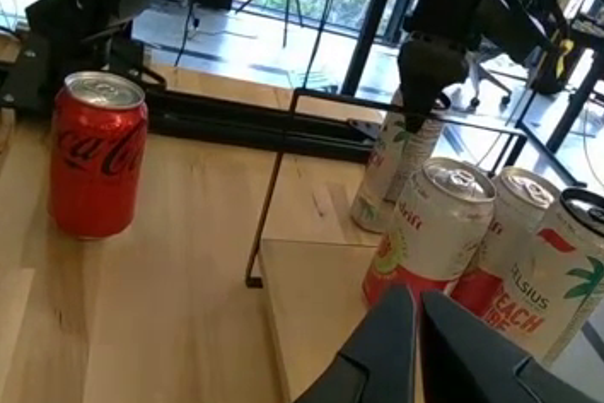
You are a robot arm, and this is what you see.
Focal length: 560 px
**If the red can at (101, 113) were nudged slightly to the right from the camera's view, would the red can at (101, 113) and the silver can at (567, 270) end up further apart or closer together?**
Closer together

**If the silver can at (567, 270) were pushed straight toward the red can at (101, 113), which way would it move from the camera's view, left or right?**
Left

